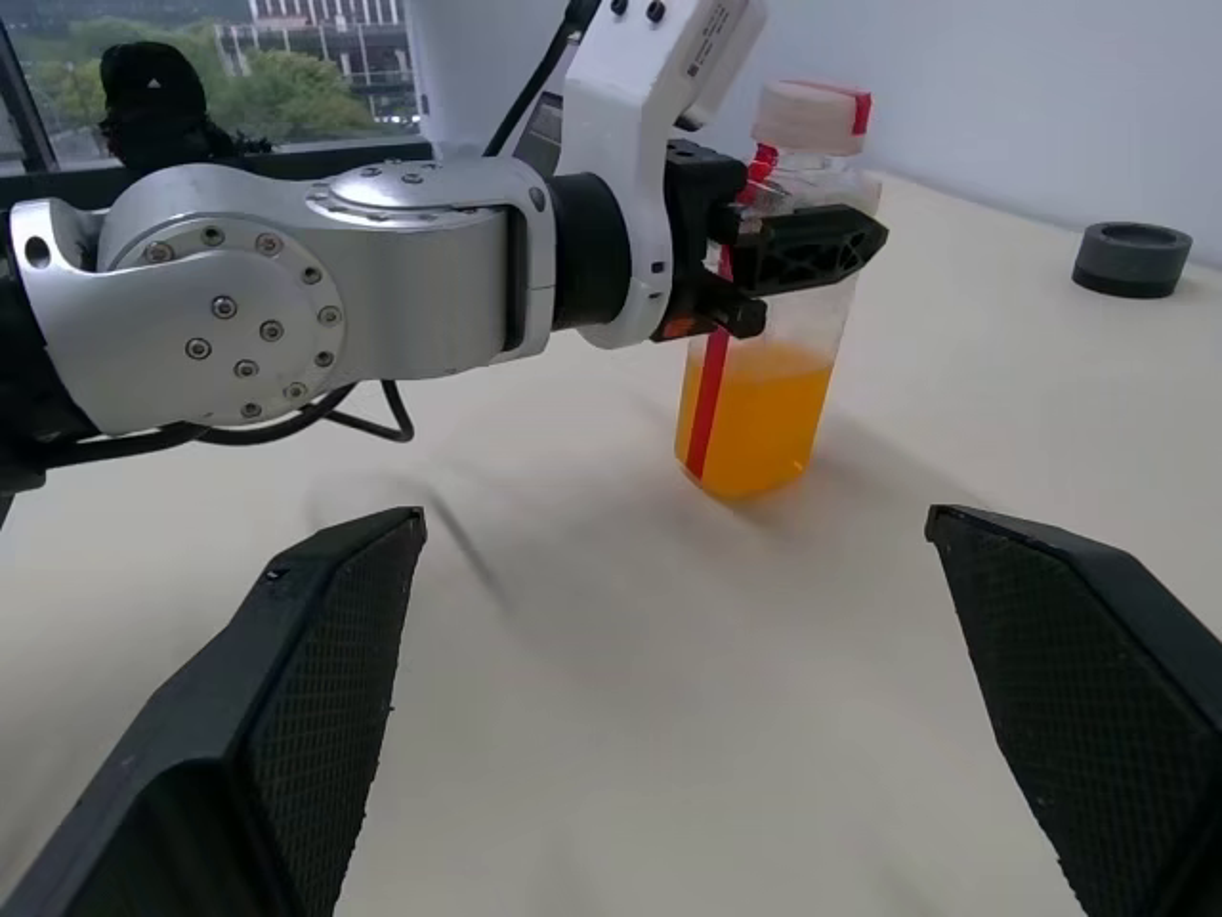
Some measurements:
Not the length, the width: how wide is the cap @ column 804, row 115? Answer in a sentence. The width across the cap @ column 804, row 115 works out to 2.1 cm.
